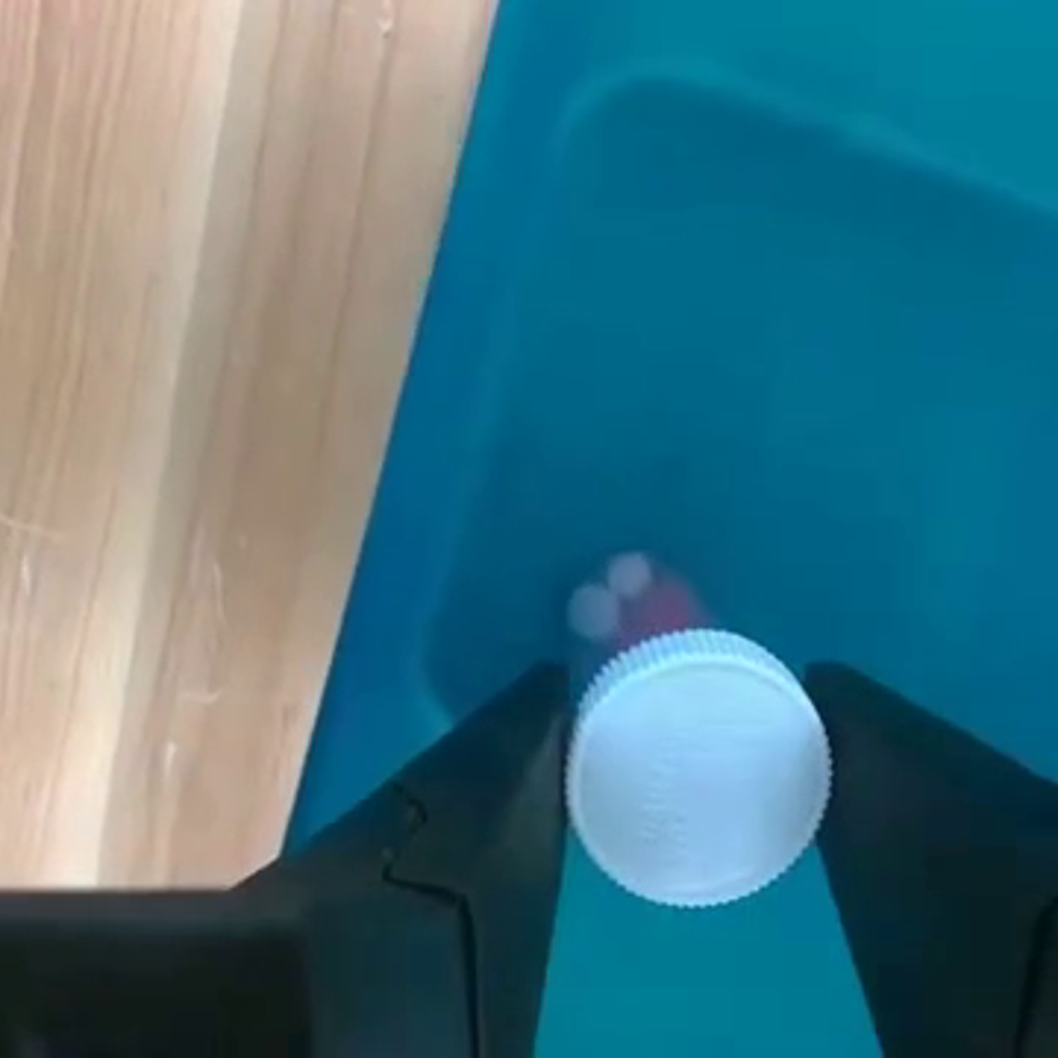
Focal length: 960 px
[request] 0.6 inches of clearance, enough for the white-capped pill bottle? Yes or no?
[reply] No
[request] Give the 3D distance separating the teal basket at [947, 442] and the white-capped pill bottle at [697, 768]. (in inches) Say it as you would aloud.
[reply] Four inches
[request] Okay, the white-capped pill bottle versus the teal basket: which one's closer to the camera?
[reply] The white-capped pill bottle
